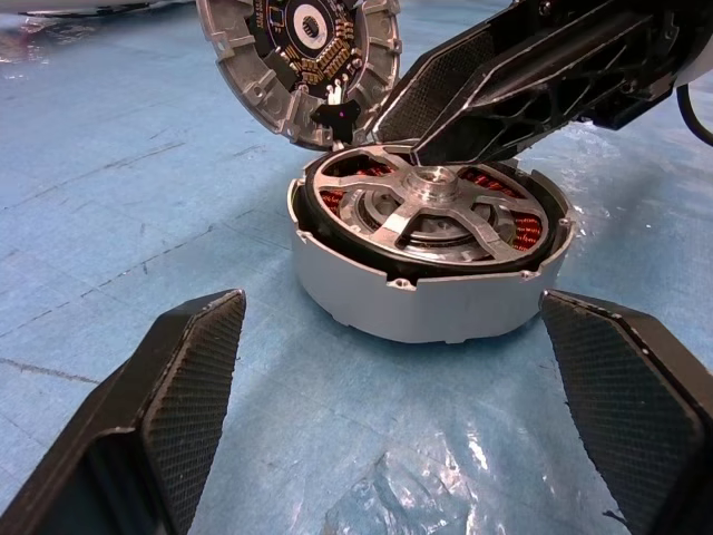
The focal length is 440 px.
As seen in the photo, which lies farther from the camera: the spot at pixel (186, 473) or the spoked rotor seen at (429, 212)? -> spoked rotor seen at (429, 212)
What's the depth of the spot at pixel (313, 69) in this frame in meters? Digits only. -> 0.166
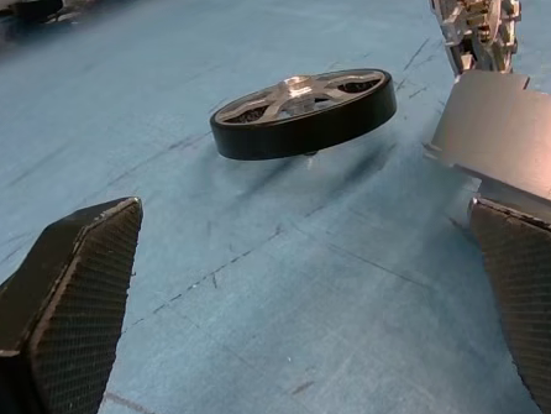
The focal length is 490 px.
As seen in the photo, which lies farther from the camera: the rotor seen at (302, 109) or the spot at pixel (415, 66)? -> spot at pixel (415, 66)
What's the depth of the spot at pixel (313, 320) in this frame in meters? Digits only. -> 0.155
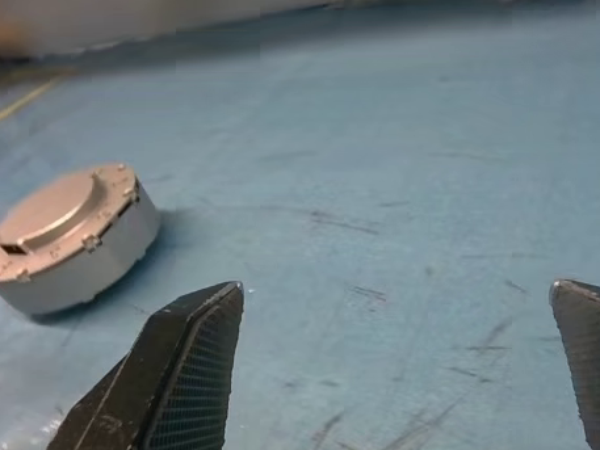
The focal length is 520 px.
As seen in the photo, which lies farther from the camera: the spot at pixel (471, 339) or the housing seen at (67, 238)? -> housing seen at (67, 238)
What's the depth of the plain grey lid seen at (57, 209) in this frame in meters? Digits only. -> 0.293
